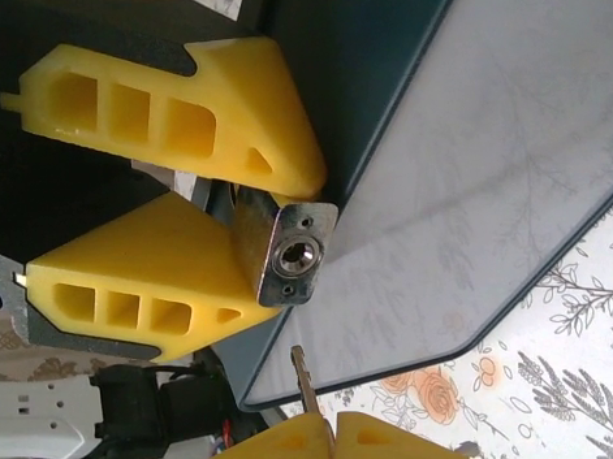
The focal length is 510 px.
In this photo, of the spot at <587, 428> and the padlock located at <293, 254>, the more distant one is the spot at <587, 428>.
From the viewpoint of this photo, the spot at <504, 376> is nine inches away.
The spot at <344, 91> appears at a camera distance of five inches.
The distance between the lens and the spot at <155, 100> is four inches.
Depth-wise, the spot at <467, 328> exceeds the spot at <263, 191> by four inches.
